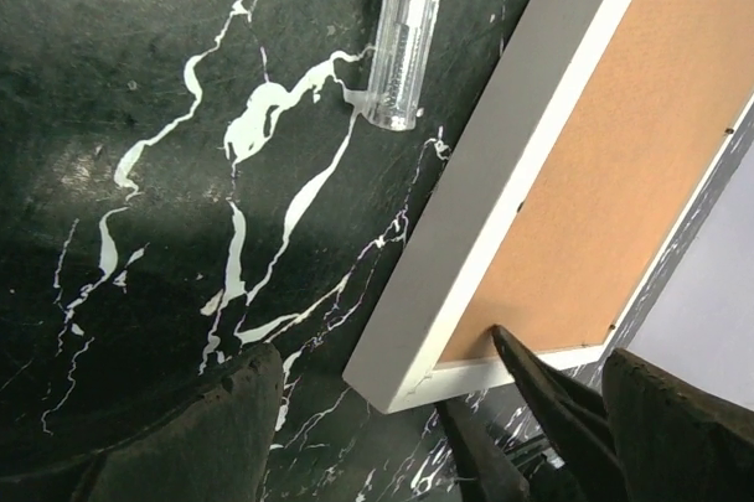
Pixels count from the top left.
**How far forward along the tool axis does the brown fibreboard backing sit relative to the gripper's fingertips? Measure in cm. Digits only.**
21.8

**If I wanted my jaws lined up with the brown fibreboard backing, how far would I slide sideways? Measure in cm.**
right: 14.3

